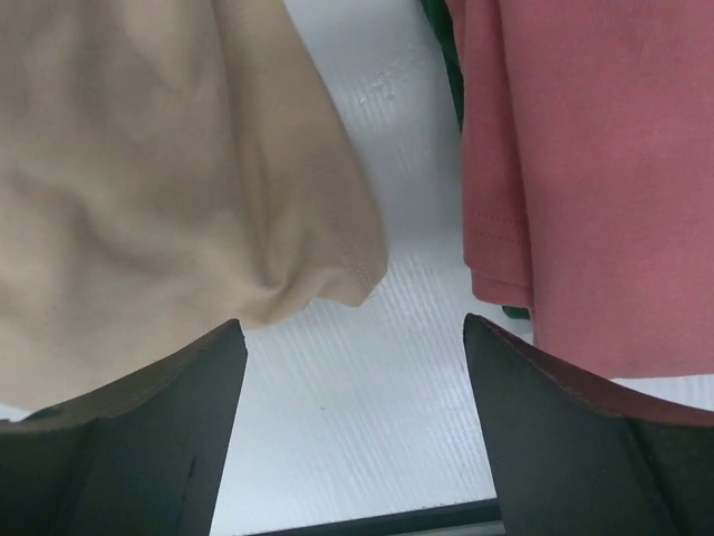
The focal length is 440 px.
Q: Say the depth of pixel (560, 209).
A: 4.9 inches
Q: what is distance of pixel (655, 312) to the camera
A: 5.4 inches
Q: Relative to the camera, is pixel (162, 372) nearer than pixel (480, 413)? True or false?
A: True
Q: Between pixel (582, 120) and pixel (422, 17), how much farther out is the latter?
A: 2.2 inches
Q: Please report the distance between the lens and pixel (183, 326).
A: 9.2 inches
